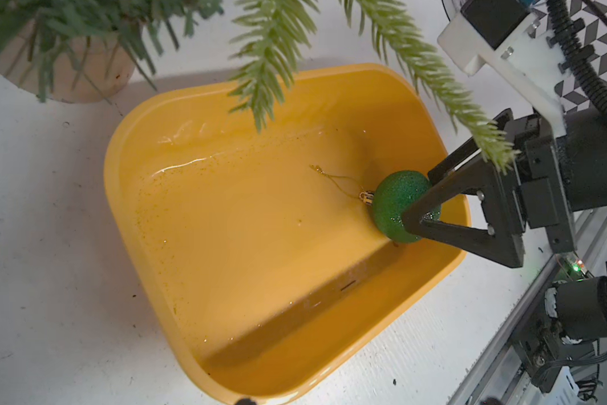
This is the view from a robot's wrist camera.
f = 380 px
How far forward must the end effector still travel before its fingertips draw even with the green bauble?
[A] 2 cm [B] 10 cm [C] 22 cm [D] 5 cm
[C] 22 cm
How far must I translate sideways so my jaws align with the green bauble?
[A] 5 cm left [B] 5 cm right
[B] 5 cm right
